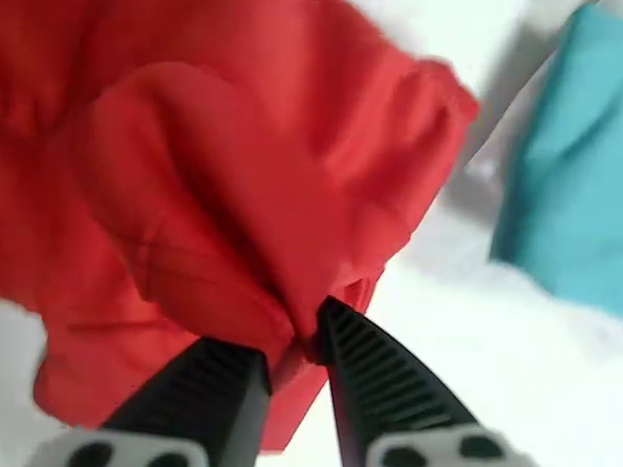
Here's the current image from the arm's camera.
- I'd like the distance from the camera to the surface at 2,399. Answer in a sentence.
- It's 22.6 cm away.
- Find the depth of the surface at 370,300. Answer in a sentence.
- I'd estimate 22.6 cm.
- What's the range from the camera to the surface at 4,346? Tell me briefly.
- Somewhere near 22.2 cm.
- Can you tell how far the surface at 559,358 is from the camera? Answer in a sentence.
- Its depth is about 24.5 cm.
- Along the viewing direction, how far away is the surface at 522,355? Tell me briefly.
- Somewhere near 24.3 cm.
